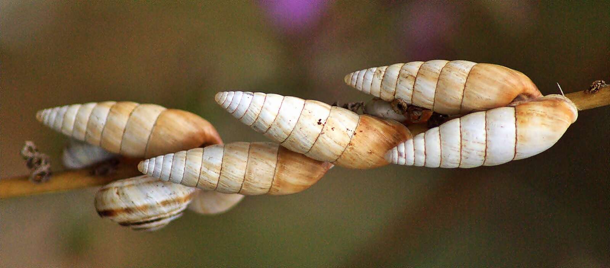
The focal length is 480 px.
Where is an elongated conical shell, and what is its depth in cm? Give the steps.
Location: (316, 128)
Endpoints: (215, 99), (409, 137)
Span in pixels = √((409 - 215)² + (137 - 99)²) = 198 px
True span ≈ 2.2 cm
Depth = focal length × true span / span in pixels = 480 × 2.2 / 198 = 5.3 cm
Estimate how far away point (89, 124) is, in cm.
6.7
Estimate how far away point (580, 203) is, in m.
0.07
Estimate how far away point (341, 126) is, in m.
0.05
